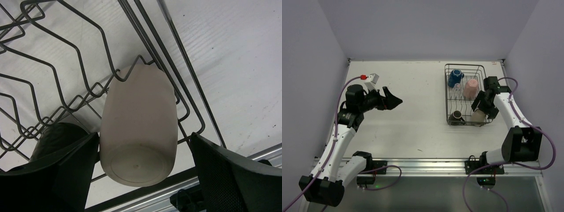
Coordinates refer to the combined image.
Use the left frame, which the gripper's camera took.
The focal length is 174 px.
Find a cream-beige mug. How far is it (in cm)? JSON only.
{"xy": [138, 128], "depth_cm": 11.7}
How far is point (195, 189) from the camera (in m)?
0.347
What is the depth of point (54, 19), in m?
0.191
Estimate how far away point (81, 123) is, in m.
0.261
